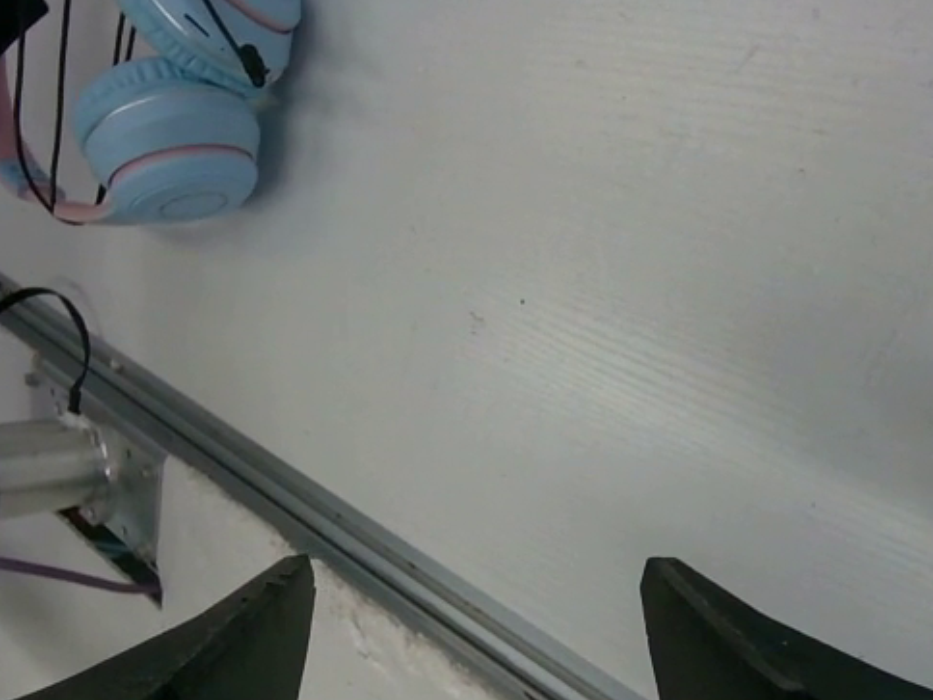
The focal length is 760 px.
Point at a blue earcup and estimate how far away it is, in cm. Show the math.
Location: (170, 141)
Edge pixels: (82, 149), (259, 129)
Apparent size = sqrt((259 - 82)**2 + (149 - 129)**2) = 178 px
Actual size ~ 8.0 cm
Distance from the camera = focal length * actual size / apparent size = 760 * 8.0 / 178 = 34.2 cm
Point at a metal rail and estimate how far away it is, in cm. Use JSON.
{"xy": [546, 681], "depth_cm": 32.9}
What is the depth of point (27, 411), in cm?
61.8
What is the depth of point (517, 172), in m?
0.299
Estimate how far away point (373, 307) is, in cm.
36.1
